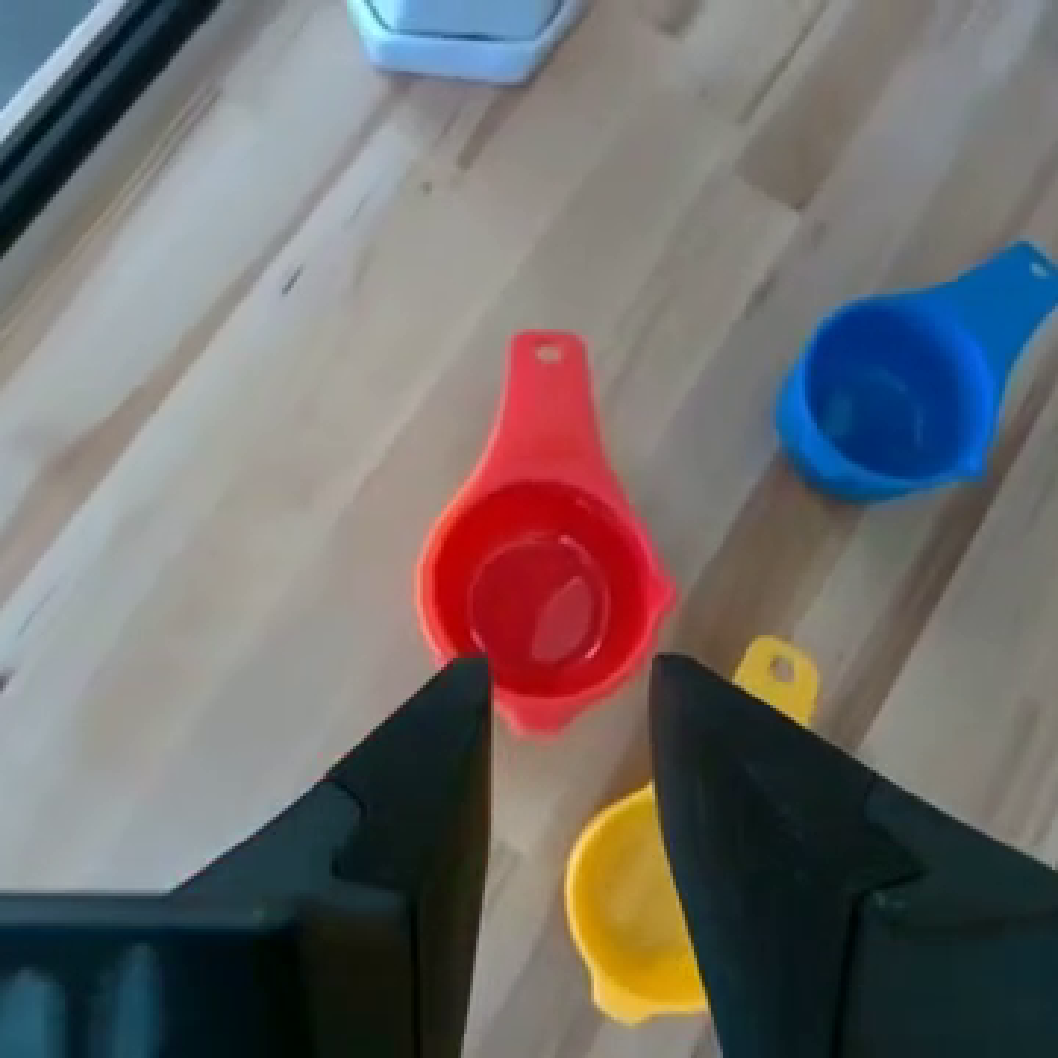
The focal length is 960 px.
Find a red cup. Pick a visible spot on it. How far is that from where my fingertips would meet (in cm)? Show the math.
Where the fingertips would meet: at (582, 703), depth ≈ 11.0 cm
Red cup: at (542, 586), depth ≈ 36.9 cm
Forward = object depth - fingertip depth = 36.9 - 11.0 = 25.9 cm
Right of the fingertips ≈ 0.8 cm
Down from the fingertips ≈ 0.0 cm
Total distance = √(forward² + right² + down²) = √(25.9² + 0.8² + 0.0²) = 25.9 cm
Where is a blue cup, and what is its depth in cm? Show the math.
Position in the image: (889, 401)
Opposite edges: (901, 294), (965, 478)
Span in pixels = √((965 - 901)² + (478 - 294)²) = 195 px
Actual span ≈ 7.5 cm
Distance = focal length × actual span / span in pixels = 960 × 7.5 / 195 = 36.9 cm
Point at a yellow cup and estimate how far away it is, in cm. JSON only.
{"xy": [621, 894], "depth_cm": 35.4}
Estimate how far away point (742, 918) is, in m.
0.078
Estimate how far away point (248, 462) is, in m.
0.387
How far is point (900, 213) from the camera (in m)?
0.425
